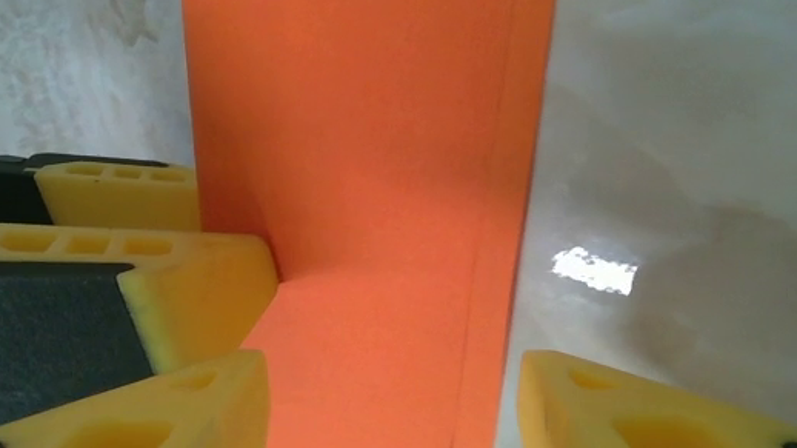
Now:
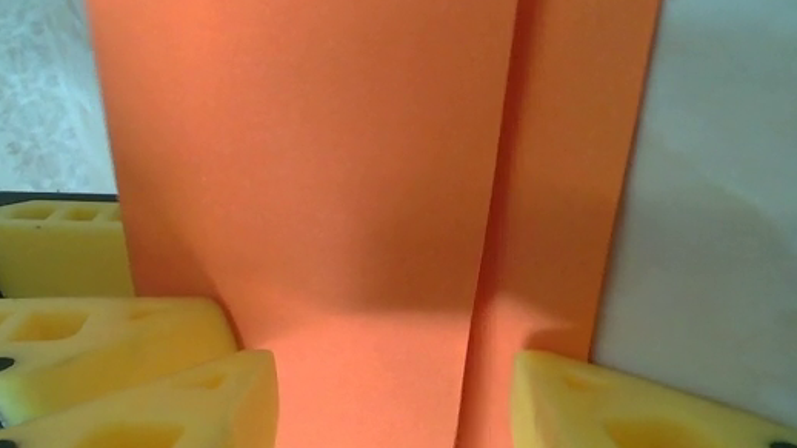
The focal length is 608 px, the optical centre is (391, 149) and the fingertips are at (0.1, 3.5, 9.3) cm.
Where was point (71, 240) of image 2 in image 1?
[124, 192]
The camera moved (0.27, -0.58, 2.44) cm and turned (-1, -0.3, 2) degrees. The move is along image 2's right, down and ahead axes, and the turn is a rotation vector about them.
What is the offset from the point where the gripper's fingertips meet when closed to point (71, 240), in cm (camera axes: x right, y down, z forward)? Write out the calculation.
In image 1: (124, 192)
Lens distortion: small
Corrected for the turn = (124, 192) rotated by (1, 0.3, -2) degrees = (130, 190)
Parallax in x = 130 - 71 = 59 px
Pixels from centre = 130 - 391 = -261 px
Depth = (focal length * move right - pixels from centre * move ahead) / parallax = (608 * 0.27 - (-261) * 2.44) / 59 = (164.16 - (-636.84)) / 59 = 801 / 59 = 13.6 cm
Right of the camera = (x - centre x) * depth / focal length = (71 - 391) * 13.6 / 608 = -7.2 cm
Down from the camera = (y - centre y) * depth / focal length = (240 - 149) * 13.6 / 608 = 2.0 cm
Offset = (right, down, depth) - fingertips = (-7.2, 2.0, 13.6) - (0.1, 3.5, 9.3) = (-7.3, -1.5, 4.3) cm
Between the fingers? no
